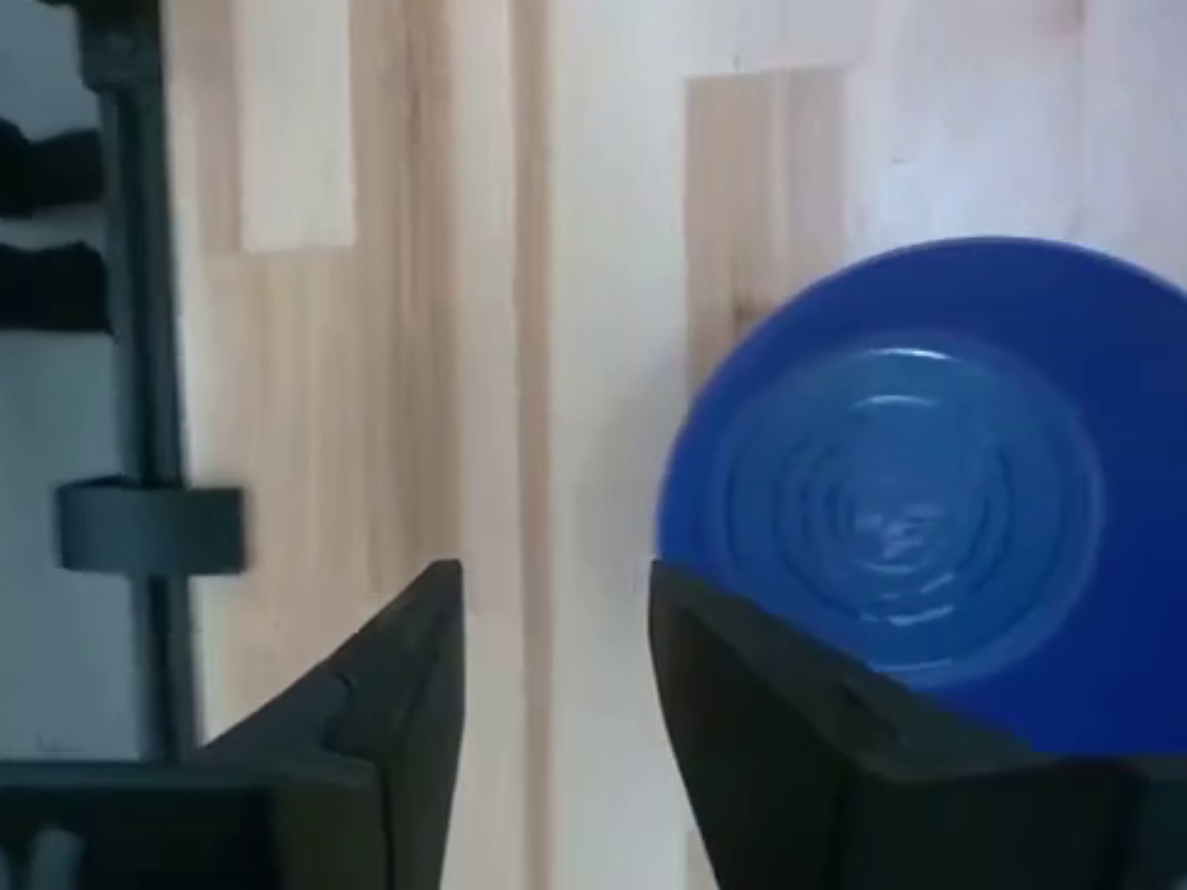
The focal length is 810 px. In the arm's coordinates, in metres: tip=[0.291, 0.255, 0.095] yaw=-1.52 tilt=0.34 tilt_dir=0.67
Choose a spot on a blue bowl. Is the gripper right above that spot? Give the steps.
Blue bowl: at (968, 473)
Going straight down, the gripper lands at: (599, 490)
Error right in the image ≈ 0.085 m
Error up in the image ≈ 0.007 m
Image right, in the arm's axes = (cos(yaw), sin(yaw)) = (cos(-1.52), sin(-1.52)) = (0.051, -0.999)
Image up, in the arm's axes = (-sin(yaw), cos(yaw)) = (0.999, 0.051)
Move = error right × image right + error up × image up = 0.085 × (0.051, -0.999) + 0.007 × (0.999, 0.051) = (0.011, -0.085) m
Goal = tip + move = (0.291, 0.255) + (0.011, -0.085) = (0.302, 0.170) m
Distance to move = √(0.011² + (-0.085)²) = 0.086 m
Lined up (within 0.02 m)? 0.086 ≥ 0.02, so no
